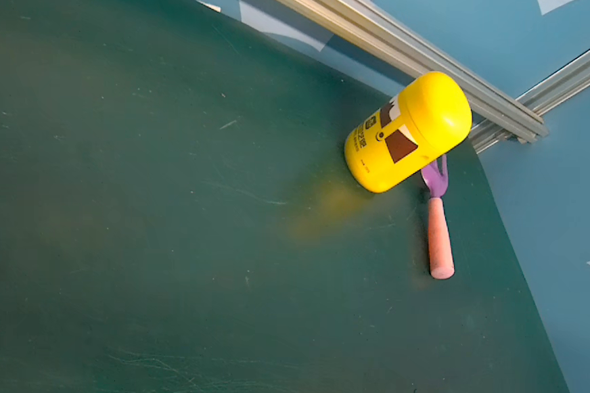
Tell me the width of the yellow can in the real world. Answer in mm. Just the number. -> 65
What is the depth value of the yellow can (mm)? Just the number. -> 413
